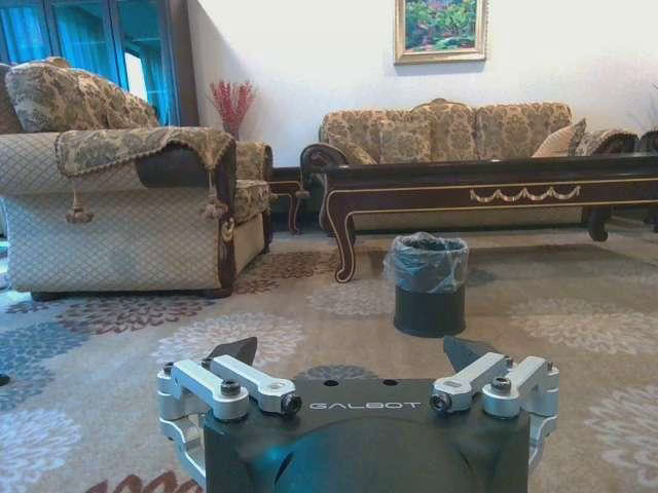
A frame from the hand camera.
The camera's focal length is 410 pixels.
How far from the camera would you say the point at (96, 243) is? 1.59 m
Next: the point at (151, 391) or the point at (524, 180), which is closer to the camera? The point at (151, 391)
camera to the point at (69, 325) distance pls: 1.42 m
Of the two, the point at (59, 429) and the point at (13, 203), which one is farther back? The point at (13, 203)
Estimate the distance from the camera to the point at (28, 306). 1.62 m
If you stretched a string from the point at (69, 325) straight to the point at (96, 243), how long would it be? 0.34 m
